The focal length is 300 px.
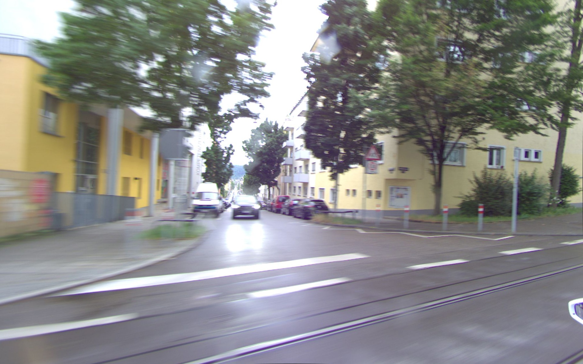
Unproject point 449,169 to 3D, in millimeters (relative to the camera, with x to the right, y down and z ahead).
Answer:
(9225, -846, 17687)

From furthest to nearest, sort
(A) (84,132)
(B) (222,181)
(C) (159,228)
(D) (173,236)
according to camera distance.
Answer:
1. (B) (222,181)
2. (A) (84,132)
3. (C) (159,228)
4. (D) (173,236)

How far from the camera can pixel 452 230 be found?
36.0 ft

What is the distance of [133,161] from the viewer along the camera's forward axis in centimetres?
2364

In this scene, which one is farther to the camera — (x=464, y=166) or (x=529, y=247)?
(x=464, y=166)

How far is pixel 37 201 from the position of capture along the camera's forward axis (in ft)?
28.3

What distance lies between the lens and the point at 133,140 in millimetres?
23473

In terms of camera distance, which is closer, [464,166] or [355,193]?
[464,166]

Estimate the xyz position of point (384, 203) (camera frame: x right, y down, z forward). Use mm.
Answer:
(5515, 1128, 18164)

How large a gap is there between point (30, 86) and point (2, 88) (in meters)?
0.80

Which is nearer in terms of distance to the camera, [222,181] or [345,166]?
[345,166]

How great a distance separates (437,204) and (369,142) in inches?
186

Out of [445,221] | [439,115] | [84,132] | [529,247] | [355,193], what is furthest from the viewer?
[355,193]

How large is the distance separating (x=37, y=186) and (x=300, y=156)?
30.9m

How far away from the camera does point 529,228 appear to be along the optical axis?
10756 millimetres

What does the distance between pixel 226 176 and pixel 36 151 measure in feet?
77.8

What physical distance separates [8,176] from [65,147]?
7.71 metres

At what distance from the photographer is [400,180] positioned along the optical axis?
17.7 m

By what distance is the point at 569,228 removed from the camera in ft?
34.7

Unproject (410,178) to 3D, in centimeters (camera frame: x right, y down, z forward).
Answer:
(679, -30, 1731)

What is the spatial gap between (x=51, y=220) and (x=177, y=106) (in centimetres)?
535

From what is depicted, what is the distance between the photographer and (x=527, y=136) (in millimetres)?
18745

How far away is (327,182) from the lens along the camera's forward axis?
2904 centimetres
